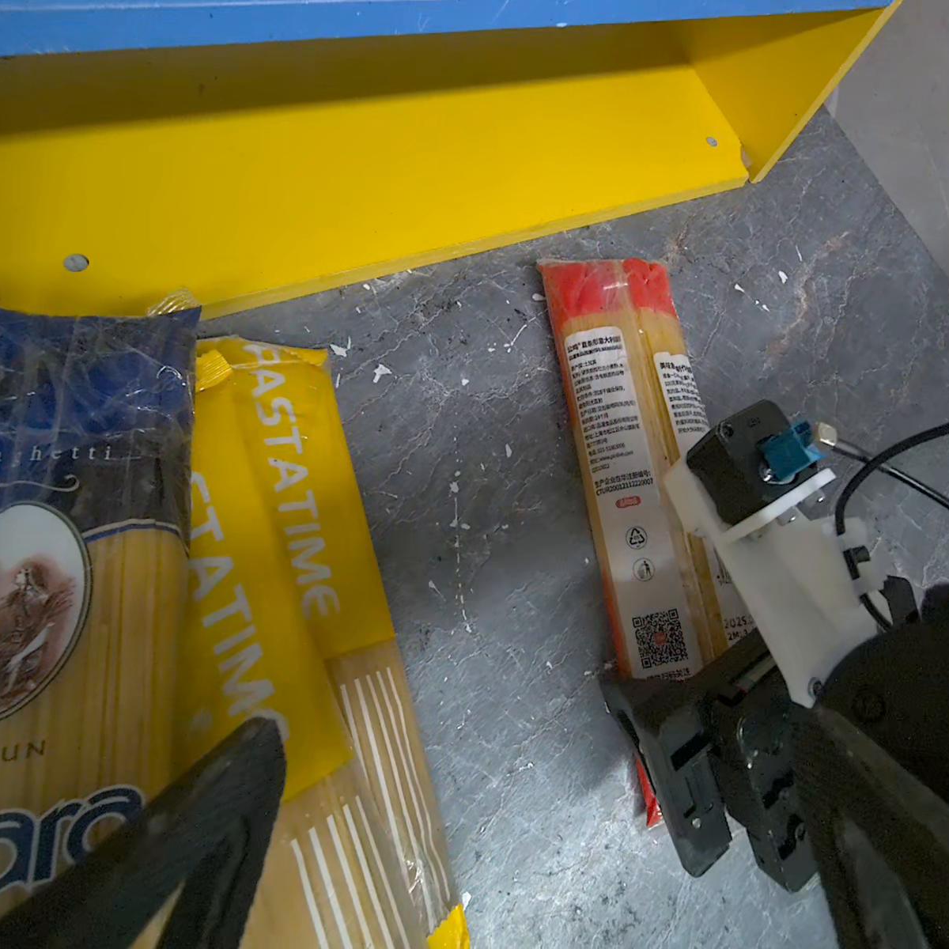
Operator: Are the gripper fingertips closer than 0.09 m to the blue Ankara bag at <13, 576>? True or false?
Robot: false
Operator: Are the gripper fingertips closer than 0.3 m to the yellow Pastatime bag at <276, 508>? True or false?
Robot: true
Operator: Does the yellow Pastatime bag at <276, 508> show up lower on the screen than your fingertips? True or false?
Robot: false
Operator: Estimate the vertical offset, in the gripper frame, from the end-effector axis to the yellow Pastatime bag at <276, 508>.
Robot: 0.031 m down
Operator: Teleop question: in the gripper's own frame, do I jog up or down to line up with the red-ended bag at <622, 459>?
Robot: down
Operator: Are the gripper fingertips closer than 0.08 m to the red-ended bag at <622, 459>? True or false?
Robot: false
